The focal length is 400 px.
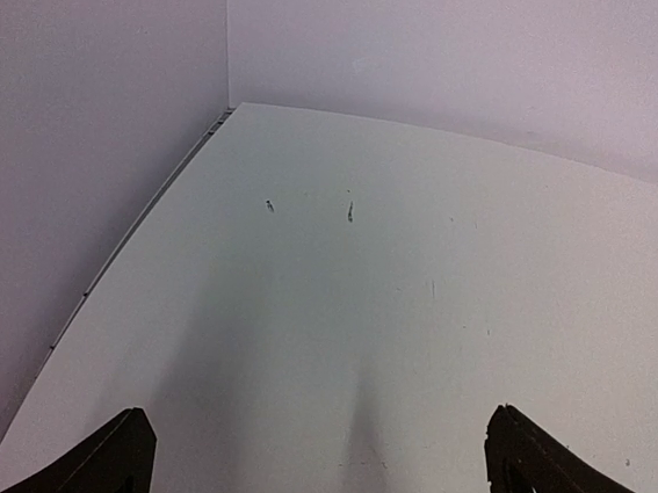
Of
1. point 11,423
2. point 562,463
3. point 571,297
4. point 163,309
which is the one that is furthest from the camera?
point 571,297

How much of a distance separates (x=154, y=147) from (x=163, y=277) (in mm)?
130

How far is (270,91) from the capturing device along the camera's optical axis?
468 millimetres

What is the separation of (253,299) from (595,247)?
29.7 centimetres

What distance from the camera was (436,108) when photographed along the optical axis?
454mm

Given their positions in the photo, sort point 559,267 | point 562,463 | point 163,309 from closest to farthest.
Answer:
point 562,463 < point 163,309 < point 559,267

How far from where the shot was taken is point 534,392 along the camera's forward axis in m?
0.199

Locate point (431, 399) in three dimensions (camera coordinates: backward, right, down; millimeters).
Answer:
(-197, 55, 82)

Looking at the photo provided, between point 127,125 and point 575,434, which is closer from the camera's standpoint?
point 575,434

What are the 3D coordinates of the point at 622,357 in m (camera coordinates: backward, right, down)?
(-0.216, 0.204, 0.079)

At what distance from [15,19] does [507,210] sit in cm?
38.7

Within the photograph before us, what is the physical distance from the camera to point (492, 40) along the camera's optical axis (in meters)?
0.382

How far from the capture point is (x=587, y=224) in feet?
1.084

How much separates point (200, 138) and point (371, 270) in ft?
0.838

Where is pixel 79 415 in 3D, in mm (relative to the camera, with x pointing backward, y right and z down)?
(-167, -130, 91)

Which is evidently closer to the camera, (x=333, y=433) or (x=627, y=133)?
(x=333, y=433)

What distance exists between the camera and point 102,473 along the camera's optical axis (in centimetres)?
6.7

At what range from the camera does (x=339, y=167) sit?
365mm

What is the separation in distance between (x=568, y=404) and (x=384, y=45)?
39.6 cm

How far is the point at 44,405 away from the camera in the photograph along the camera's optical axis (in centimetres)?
16.6

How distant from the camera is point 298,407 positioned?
0.190 meters

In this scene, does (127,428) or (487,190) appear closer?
(127,428)

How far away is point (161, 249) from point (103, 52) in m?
0.146
